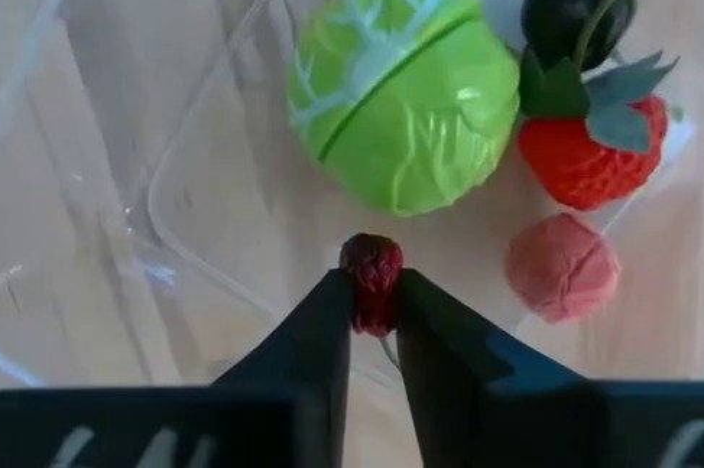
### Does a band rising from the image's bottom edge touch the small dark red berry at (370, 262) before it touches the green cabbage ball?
yes

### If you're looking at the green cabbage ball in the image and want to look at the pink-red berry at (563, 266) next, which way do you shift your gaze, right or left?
right

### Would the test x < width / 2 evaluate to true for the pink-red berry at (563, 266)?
no

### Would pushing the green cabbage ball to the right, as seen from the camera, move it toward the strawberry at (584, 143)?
yes

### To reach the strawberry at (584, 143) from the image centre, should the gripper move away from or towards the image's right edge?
towards

